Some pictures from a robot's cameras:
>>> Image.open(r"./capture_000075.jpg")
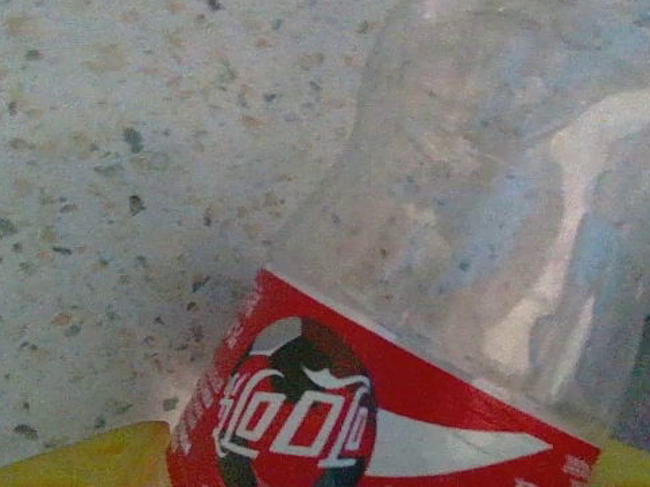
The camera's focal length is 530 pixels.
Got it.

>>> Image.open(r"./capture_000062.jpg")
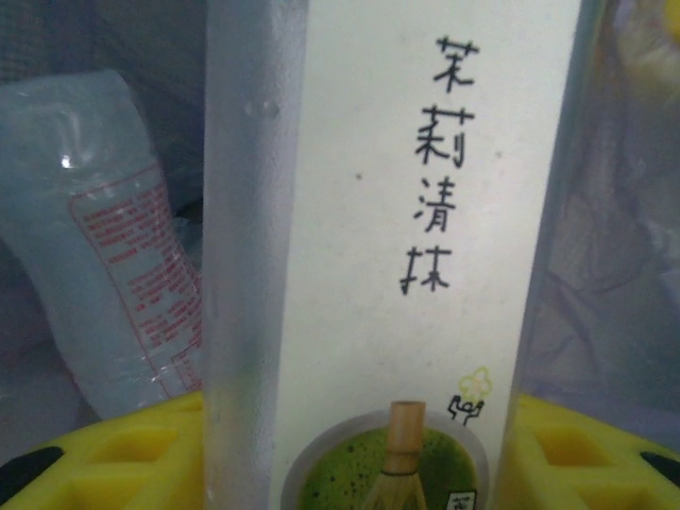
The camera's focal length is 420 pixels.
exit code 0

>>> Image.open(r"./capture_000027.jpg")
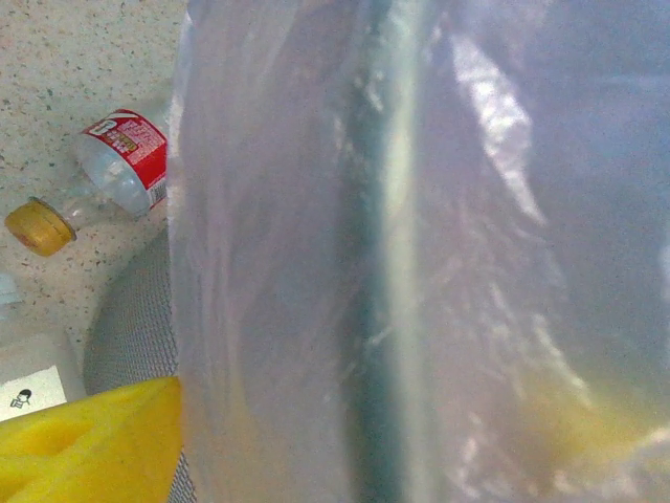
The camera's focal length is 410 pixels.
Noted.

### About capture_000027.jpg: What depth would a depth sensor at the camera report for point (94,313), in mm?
266

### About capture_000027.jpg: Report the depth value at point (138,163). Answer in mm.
245

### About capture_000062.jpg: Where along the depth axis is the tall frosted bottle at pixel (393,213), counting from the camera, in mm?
52

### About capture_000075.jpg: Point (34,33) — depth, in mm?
90

